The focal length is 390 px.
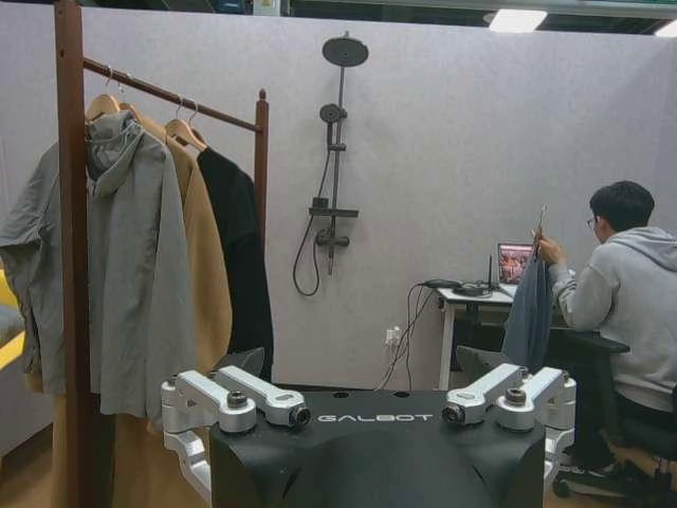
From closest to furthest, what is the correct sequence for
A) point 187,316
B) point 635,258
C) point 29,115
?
point 187,316, point 635,258, point 29,115

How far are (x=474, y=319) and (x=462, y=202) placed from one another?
29.08 inches

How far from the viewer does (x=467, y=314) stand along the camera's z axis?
1.988 metres

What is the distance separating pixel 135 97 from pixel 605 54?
8.980 ft

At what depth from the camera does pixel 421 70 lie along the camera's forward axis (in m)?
2.222

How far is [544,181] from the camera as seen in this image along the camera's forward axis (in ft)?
7.494

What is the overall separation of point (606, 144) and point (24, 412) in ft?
10.878

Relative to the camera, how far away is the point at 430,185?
2.284 metres

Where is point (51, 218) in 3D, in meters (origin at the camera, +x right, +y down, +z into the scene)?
(-0.694, -0.080, 0.941)

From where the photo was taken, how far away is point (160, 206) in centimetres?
87.8

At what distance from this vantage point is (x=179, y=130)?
3.595 ft

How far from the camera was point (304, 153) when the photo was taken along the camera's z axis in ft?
7.431

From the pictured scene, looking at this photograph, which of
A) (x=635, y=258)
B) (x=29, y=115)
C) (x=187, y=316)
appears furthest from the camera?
(x=29, y=115)

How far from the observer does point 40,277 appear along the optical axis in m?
0.948

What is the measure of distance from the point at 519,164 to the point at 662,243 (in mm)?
1063

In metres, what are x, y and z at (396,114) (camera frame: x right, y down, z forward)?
(0.384, -0.799, 2.246)

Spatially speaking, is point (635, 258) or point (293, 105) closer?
point (635, 258)

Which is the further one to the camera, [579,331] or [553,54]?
[553,54]

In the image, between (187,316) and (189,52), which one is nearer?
(187,316)

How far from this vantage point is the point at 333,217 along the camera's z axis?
2.244m

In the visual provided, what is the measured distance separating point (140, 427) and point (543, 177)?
2370mm

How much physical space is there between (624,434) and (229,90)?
8.055 ft

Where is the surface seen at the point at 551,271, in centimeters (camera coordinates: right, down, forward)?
(93.1, 8.7, 160.5)
